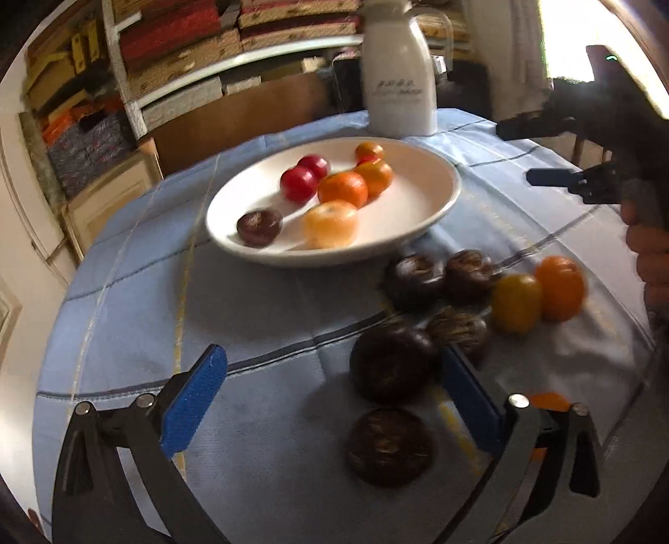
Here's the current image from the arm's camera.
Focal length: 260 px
In the actual world, the tall white jug at <399, 71> is how far from the yellow fruit at <517, 302>? No need to be exact. 0.42 m
How far from the camera would you say the spot at pixel <231, 244> is? No need to be exact. 0.18 m
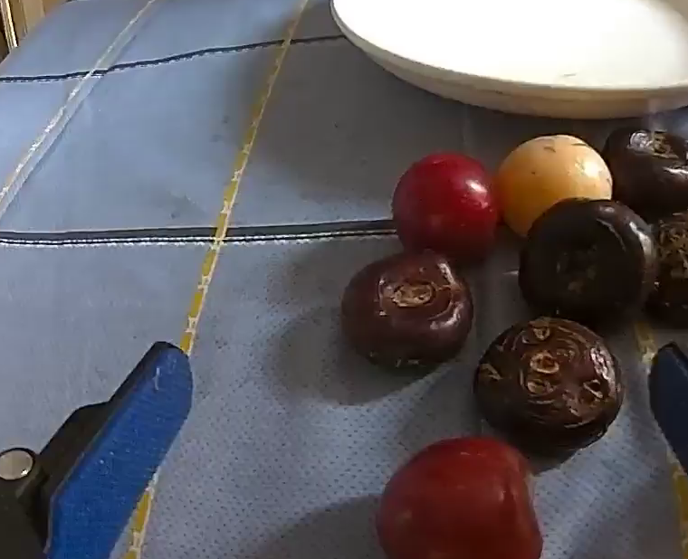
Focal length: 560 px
In the actual world, the spot at pixel <95, 552> is how far from the pale yellow fruit at <554, 182>? No need to be exact. 0.17 m
How far from the camera would you say the spot at pixel <403, 435> is? No need to be exact. 0.16 m
